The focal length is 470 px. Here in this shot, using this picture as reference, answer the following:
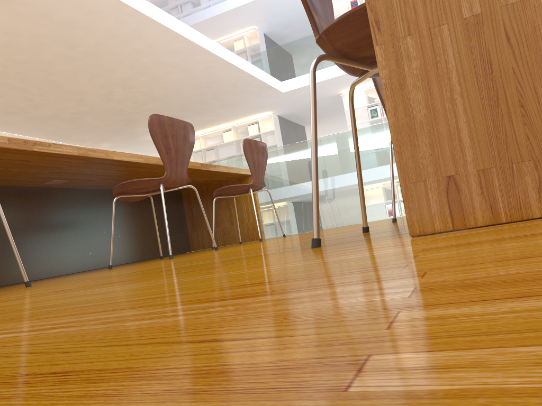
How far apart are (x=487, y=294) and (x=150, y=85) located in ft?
27.7

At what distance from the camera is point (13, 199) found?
2704mm

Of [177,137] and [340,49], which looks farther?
[177,137]

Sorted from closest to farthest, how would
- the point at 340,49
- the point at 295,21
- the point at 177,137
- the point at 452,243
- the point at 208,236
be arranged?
1. the point at 452,243
2. the point at 340,49
3. the point at 177,137
4. the point at 208,236
5. the point at 295,21

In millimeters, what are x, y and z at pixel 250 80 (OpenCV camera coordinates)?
(-376, -2215, 8448)

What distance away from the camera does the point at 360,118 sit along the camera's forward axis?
988 cm

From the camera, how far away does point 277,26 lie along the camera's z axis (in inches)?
428

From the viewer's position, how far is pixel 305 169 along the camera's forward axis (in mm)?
3966

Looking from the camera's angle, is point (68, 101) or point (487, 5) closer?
point (487, 5)

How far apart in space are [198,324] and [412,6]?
0.56 m

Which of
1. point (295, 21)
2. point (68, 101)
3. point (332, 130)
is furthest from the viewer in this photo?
point (332, 130)

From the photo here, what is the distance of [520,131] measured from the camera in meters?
0.58

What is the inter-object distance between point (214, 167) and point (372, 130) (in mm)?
1326

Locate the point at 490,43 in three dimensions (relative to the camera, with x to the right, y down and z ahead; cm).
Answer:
(28, -20, 59)

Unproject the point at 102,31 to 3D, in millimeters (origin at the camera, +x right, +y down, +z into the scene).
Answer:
(-2226, -2269, 6219)

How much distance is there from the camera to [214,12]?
32.4ft

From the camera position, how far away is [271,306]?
9.5 inches

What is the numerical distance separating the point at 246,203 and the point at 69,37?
3.99 metres

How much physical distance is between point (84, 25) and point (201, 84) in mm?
2615

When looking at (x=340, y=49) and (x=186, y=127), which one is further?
(x=186, y=127)

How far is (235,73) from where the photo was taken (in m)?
8.09

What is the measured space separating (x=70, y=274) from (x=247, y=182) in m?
1.63

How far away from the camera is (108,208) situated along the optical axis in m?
3.39
